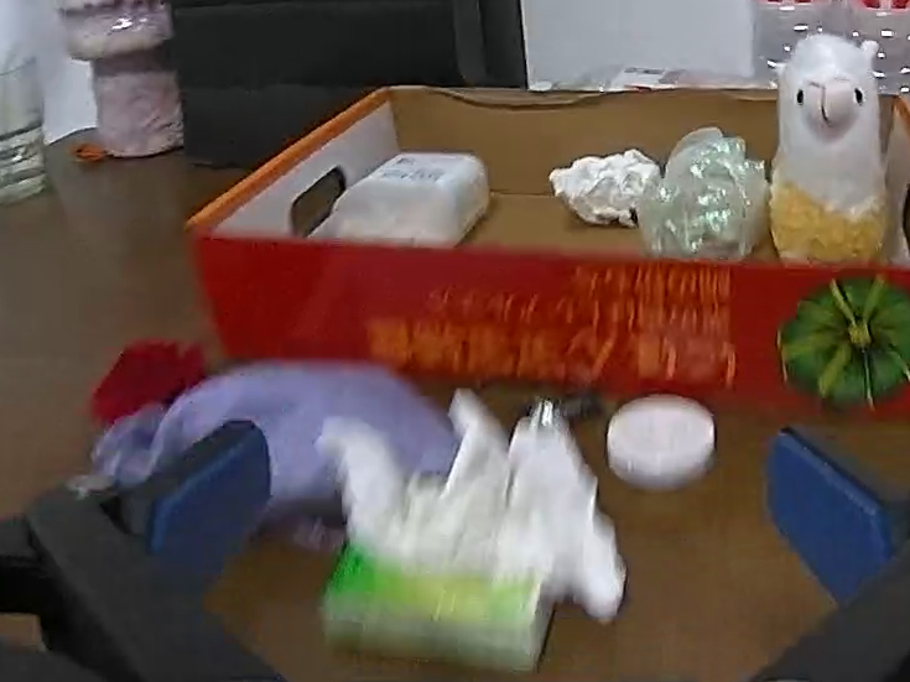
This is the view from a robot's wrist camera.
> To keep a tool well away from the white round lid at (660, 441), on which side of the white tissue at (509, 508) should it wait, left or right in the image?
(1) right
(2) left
(2) left
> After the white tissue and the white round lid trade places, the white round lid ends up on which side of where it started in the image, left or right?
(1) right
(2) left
(2) left
